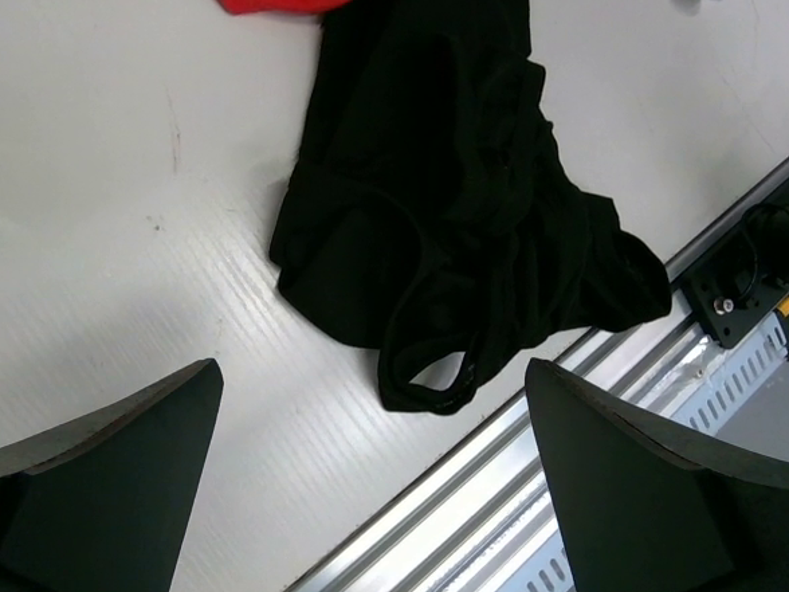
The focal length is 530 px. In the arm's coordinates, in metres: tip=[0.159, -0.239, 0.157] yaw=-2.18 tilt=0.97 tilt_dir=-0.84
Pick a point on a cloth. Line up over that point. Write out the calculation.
Cloth: pixel (435, 234)
Spot straight below the gripper: (289, 352)
Error right in the picture ~ 0.066 m
Error up in the picture ~ 0.061 m
Picture right, in the arm's axes = (cos(yaw), sin(yaw)) = (cos(-2.18), sin(-2.18)) = (-0.572, -0.820)
Picture up, in the arm's axes = (-sin(yaw), cos(yaw)) = (0.820, -0.572)
Move = error right * picture right + error up * picture up = 0.066 * (-0.572, -0.820) + 0.061 * (0.820, -0.572) = (0.012, -0.089) m
Target = tip + move = (0.159, -0.239) + (0.012, -0.089) = (0.171, -0.328) m
Length of the move = sqrt(0.012**2 + (-0.089)**2) = 0.090 m
Lined up before moving (within 0.02 m)? 0.090 >= 0.02, so no
